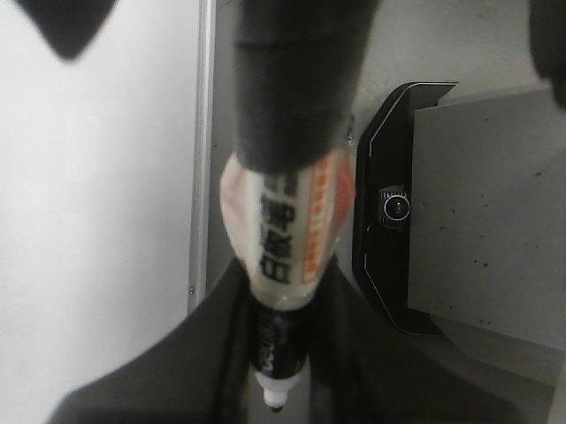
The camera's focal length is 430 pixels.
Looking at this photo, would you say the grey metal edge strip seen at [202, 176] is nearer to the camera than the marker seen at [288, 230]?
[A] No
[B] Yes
A
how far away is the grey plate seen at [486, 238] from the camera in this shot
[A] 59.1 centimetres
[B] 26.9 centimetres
A
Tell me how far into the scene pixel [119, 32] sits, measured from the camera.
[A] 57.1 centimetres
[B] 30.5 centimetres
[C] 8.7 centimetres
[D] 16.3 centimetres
B
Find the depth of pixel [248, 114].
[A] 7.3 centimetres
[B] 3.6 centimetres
A
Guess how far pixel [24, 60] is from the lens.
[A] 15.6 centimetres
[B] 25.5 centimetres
B
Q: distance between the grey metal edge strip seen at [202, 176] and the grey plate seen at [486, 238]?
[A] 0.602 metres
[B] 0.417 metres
B
